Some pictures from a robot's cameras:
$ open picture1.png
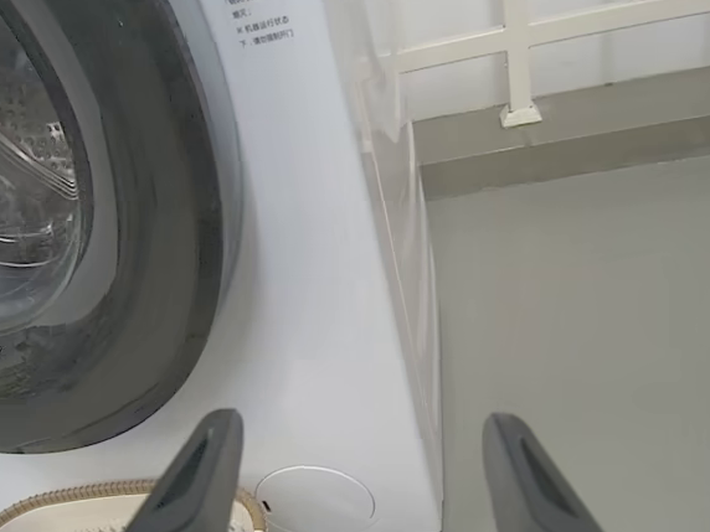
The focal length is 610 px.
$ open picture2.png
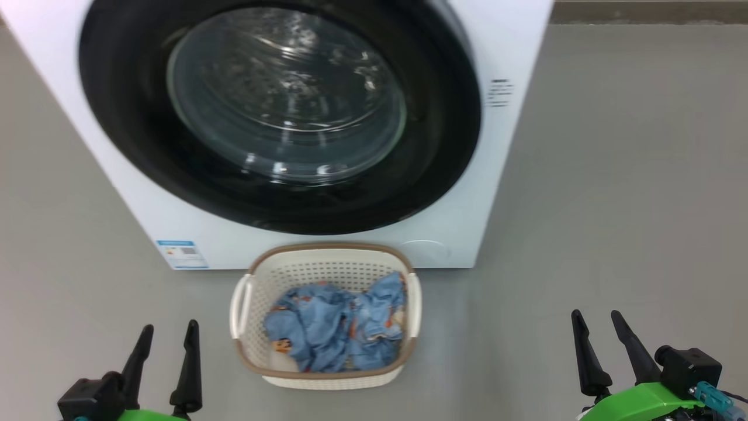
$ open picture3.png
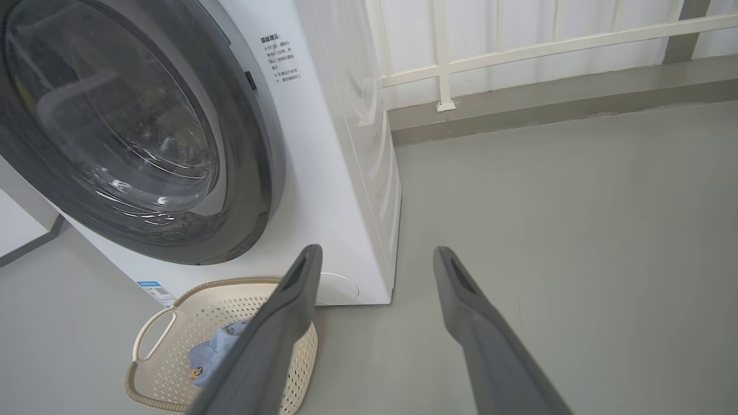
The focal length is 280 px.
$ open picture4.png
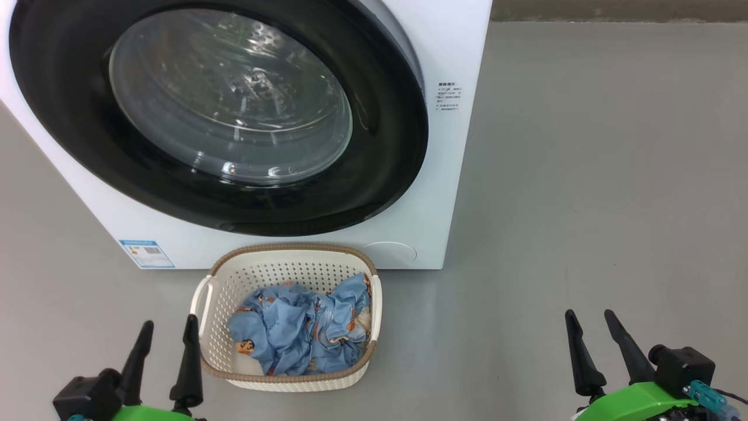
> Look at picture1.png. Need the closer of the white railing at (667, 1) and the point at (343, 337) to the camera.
point at (343, 337)
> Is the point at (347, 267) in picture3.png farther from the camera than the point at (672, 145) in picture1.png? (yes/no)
no
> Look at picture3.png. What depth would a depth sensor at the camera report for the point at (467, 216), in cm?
71.0
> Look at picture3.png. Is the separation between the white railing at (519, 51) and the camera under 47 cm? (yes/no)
no
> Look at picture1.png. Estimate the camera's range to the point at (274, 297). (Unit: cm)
40.3
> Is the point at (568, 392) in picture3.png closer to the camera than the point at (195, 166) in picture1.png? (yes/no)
no
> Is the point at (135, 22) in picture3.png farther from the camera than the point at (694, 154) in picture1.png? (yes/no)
no
